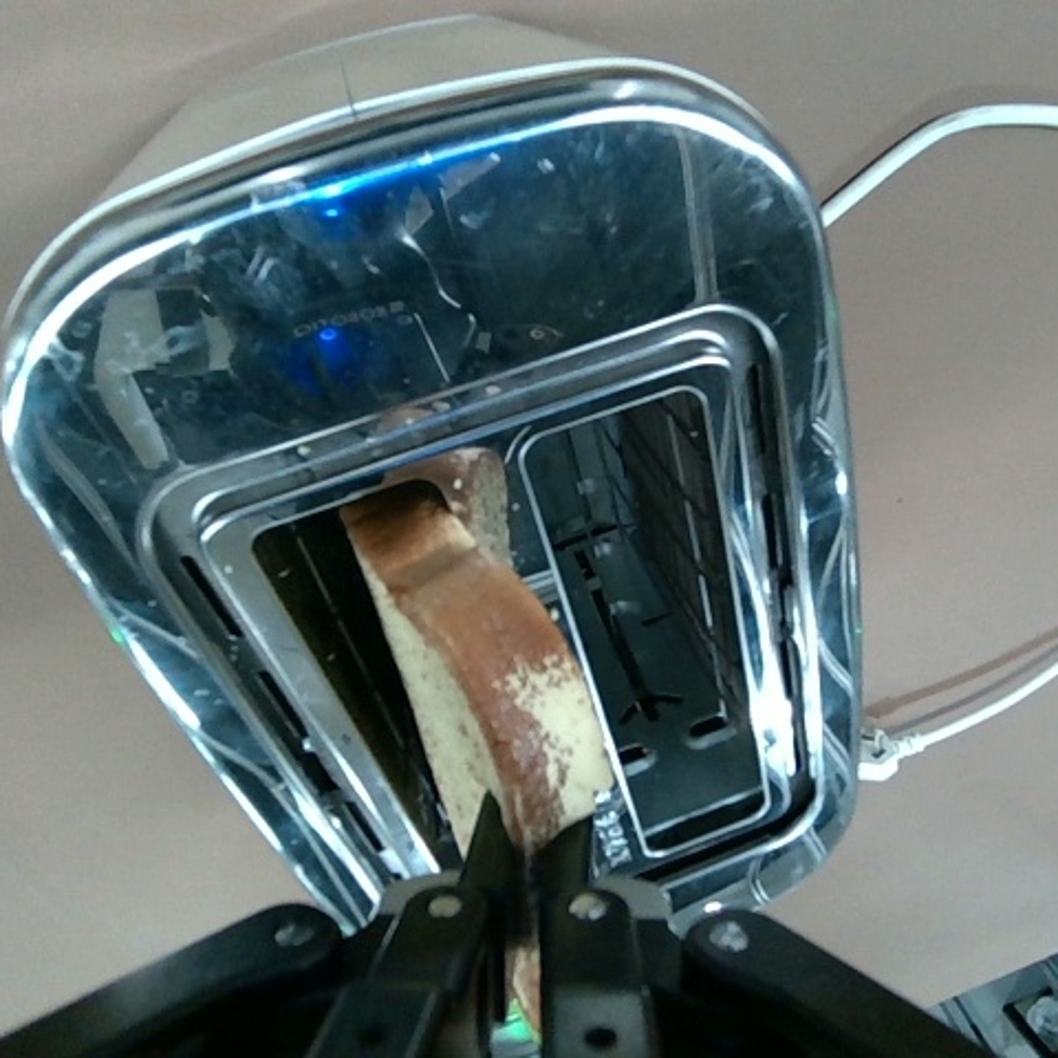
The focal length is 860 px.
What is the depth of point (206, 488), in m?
0.143
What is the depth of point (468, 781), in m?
0.155
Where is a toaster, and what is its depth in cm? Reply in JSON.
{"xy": [413, 243], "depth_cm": 13.2}
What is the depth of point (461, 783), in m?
0.160
